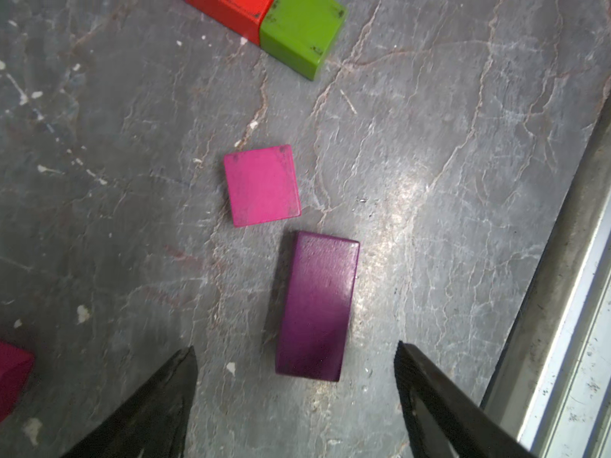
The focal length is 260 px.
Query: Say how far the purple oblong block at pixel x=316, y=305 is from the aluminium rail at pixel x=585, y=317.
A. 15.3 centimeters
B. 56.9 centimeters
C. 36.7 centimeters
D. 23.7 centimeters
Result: A
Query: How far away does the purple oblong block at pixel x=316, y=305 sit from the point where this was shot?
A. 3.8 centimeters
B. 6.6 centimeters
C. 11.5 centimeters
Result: C
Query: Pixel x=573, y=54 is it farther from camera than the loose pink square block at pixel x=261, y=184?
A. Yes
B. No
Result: A
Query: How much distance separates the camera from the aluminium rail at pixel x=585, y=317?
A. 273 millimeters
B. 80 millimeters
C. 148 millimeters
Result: C
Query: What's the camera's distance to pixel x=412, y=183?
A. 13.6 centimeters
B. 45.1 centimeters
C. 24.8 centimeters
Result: A
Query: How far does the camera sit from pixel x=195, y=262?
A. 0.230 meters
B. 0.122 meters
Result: B
